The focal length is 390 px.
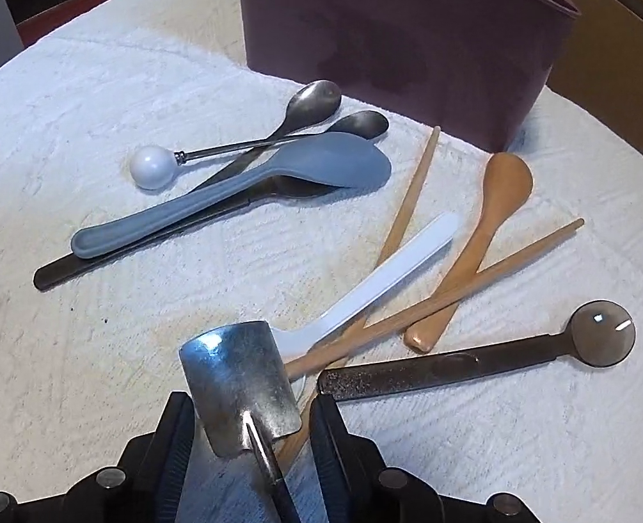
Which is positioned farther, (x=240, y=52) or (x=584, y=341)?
(x=240, y=52)

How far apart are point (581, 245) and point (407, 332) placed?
132mm

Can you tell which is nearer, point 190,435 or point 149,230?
point 190,435

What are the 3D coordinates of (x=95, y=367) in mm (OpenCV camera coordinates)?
(-86, 40, 129)

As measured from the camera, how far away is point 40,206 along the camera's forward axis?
0.548 feet

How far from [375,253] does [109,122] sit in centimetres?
17.3

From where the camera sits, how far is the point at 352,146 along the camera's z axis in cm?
17.9

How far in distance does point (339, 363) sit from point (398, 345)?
25 mm

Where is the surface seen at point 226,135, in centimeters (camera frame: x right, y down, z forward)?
(-4.9, -6.9, 20.2)

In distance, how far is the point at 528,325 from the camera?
0.162 meters

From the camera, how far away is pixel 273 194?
17.8cm

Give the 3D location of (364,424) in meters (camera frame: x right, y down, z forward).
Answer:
(0.017, 0.057, 0.132)

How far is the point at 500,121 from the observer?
20.2 centimetres

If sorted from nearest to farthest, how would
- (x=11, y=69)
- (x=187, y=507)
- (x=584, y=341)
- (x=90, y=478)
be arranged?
(x=90, y=478), (x=187, y=507), (x=584, y=341), (x=11, y=69)

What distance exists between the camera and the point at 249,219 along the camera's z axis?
0.569ft

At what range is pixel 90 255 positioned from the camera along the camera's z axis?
0.478ft

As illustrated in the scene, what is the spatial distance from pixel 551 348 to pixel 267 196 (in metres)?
0.147

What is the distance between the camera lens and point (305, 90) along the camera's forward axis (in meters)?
0.213

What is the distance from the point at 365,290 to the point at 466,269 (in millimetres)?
49

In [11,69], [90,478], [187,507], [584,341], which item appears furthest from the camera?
[11,69]

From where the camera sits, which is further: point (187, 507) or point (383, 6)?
point (383, 6)

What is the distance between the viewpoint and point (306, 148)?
0.567ft

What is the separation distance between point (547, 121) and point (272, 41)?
208 mm
